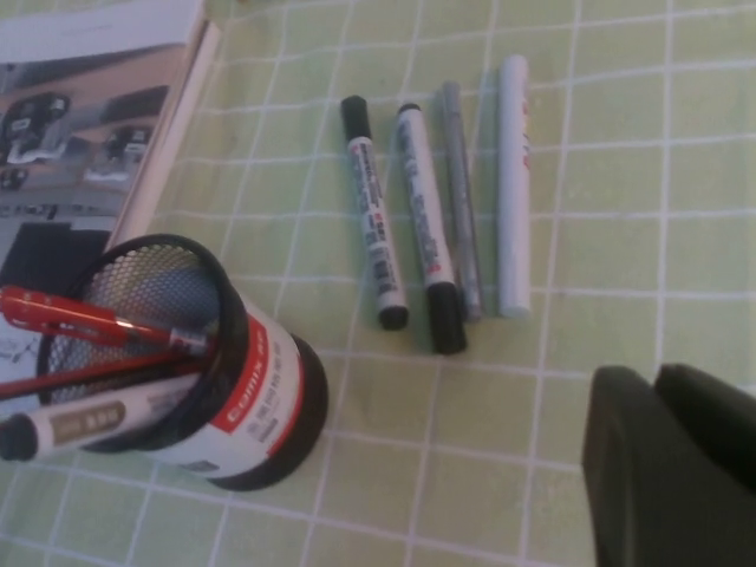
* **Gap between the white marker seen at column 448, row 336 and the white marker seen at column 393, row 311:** 1.0 centimeters
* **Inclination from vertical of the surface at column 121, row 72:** 89 deg
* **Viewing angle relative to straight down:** 34 deg
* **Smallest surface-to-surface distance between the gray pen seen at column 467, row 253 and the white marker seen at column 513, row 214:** 0.9 centimeters
